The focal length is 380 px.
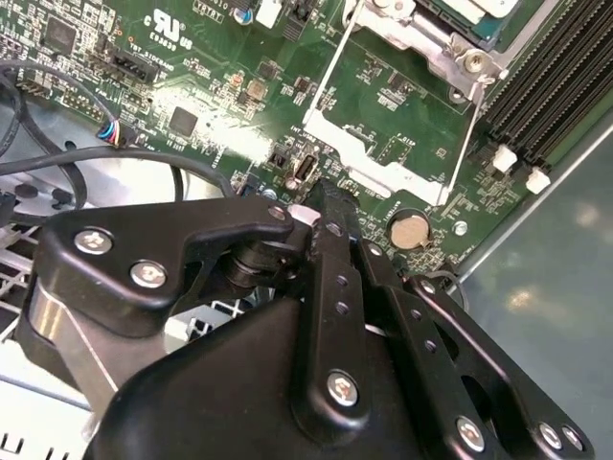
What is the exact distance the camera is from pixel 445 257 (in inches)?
8.20

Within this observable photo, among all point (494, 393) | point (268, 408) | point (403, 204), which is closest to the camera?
point (268, 408)

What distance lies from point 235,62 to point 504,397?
15.3cm

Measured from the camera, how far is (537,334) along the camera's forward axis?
0.718 feet

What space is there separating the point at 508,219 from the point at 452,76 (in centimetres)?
8.1

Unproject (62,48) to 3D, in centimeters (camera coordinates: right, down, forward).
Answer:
(-10.2, -7.6, 15.9)

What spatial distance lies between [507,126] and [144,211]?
15.7 centimetres

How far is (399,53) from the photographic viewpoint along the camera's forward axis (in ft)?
0.518

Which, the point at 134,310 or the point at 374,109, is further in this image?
the point at 374,109

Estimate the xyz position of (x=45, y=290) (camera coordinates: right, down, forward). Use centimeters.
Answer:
(-4.6, 1.1, 6.7)

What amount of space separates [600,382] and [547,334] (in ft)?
0.198

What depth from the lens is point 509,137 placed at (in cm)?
16.2

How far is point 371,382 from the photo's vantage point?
0.221 feet

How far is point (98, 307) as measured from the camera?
0.214 feet

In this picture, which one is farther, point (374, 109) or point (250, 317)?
point (374, 109)

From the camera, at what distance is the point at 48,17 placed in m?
0.154

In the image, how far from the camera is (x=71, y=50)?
159 millimetres

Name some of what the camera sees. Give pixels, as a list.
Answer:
- cpu cover [379,165]
- lever wire [468,135]
